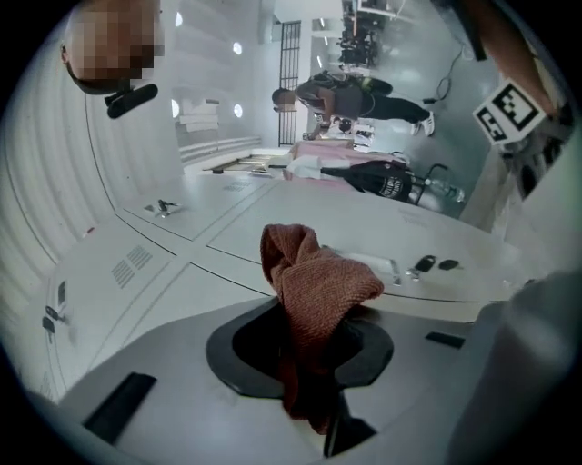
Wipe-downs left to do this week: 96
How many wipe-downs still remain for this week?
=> 96 wipe-downs
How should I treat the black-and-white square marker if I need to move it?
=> Keep it flat, clean and uncovered.
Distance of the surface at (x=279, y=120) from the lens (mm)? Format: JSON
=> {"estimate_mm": 3983}
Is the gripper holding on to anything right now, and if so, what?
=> Yes, it is holding a reddish-brown textured cloth.
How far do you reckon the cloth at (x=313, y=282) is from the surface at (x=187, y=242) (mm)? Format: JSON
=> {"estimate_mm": 188}
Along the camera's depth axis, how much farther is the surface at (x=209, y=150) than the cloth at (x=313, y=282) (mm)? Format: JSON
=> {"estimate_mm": 3012}
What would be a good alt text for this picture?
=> A fisheye view of a reddish-brown cloth in a gripper in front of white panels, with people in the room behind.
